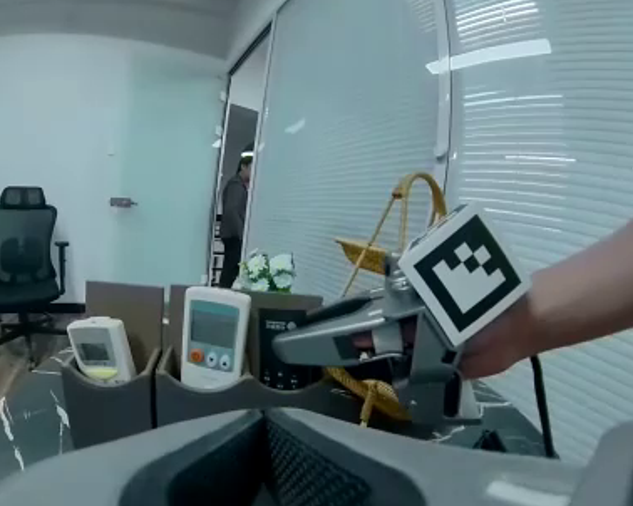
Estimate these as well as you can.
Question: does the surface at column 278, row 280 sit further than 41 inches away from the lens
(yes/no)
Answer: no

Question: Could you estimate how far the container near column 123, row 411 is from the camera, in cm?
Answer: roughly 14.7 centimeters

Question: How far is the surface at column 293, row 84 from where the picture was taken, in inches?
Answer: roughly 46.5 inches

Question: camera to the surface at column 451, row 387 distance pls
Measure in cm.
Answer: roughly 17.5 centimeters

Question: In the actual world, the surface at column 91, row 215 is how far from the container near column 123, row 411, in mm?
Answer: roughly 2188 millimeters

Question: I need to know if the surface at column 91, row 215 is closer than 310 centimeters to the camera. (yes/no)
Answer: yes

